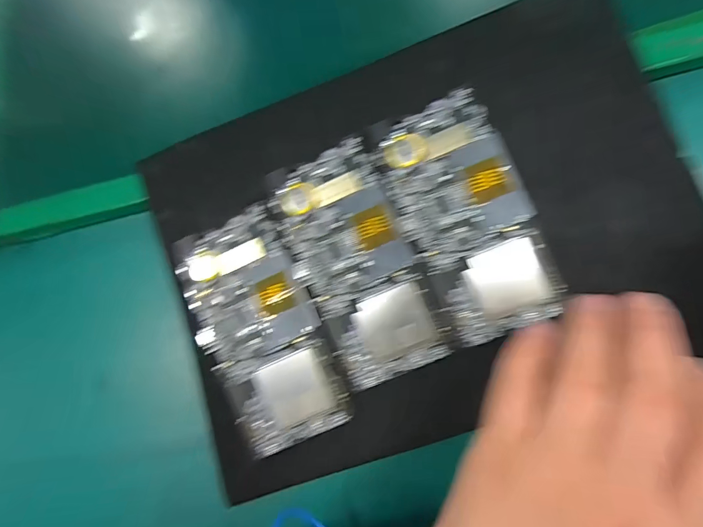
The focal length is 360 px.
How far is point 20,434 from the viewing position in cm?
75.7

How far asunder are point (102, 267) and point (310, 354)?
0.826m

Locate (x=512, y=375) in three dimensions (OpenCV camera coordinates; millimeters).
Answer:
(68, 47, 149)

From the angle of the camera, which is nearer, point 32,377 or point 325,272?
point 325,272

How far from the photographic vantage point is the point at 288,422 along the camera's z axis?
0.229 meters

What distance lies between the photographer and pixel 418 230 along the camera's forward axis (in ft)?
0.751

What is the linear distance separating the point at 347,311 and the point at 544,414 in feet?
0.409

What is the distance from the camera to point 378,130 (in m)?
0.238

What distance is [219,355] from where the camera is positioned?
23.9 cm

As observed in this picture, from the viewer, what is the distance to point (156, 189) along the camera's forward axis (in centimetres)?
25.7

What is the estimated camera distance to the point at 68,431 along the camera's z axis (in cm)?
85.6

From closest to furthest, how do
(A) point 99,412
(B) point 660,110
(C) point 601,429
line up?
(C) point 601,429 → (B) point 660,110 → (A) point 99,412

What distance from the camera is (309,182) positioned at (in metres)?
0.239

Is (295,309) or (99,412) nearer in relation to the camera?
(295,309)

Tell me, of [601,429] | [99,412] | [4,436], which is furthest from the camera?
[99,412]

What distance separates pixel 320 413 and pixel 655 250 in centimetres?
22.7

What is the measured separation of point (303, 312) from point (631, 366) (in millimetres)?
170

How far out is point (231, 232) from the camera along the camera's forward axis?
9.77 inches

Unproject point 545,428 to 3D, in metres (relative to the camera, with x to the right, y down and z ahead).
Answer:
(0.074, 0.063, 0.135)

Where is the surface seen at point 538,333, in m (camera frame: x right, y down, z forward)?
(0.084, 0.032, 0.159)

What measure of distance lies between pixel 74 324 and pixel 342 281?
2.858 ft

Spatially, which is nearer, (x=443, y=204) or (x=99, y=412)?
(x=443, y=204)

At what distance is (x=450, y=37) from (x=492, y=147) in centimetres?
8.4
